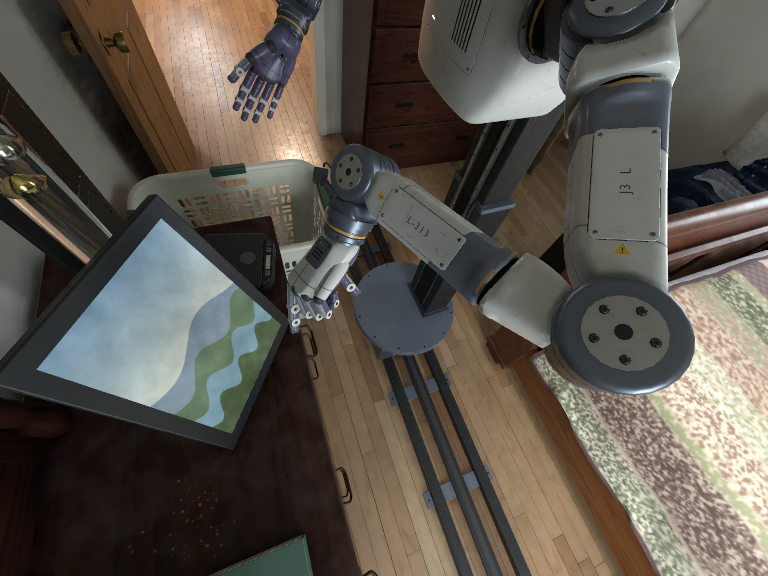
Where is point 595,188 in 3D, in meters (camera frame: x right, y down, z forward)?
(0.194, -0.091, 0.296)

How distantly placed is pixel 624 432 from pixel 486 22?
1227 millimetres

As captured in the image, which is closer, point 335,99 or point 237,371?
point 237,371

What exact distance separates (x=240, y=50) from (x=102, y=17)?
2.142m

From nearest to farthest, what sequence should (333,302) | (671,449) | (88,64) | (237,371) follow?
(333,302)
(237,371)
(671,449)
(88,64)

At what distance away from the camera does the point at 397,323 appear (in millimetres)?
1391

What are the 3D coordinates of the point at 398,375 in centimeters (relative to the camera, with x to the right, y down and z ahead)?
(6.7, 40.7, 150.2)

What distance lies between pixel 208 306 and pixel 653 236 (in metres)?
0.542

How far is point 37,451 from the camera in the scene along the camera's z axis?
503 mm

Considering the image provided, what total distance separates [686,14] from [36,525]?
3.592 m

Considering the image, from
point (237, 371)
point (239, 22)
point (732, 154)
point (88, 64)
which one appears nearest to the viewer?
point (237, 371)

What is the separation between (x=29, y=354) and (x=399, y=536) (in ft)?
4.402

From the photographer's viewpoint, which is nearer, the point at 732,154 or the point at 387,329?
the point at 387,329

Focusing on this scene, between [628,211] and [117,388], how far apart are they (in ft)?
1.856

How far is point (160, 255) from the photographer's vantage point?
0.419 metres

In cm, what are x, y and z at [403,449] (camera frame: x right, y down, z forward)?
(8.4, 69.3, 138.7)

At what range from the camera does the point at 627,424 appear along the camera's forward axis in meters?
1.048

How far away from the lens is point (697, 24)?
6.875ft

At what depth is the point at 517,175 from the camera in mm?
809

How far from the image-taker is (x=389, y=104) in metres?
1.796

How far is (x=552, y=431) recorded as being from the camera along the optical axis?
4.460 ft

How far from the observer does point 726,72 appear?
6.636ft

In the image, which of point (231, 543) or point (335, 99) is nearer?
point (231, 543)
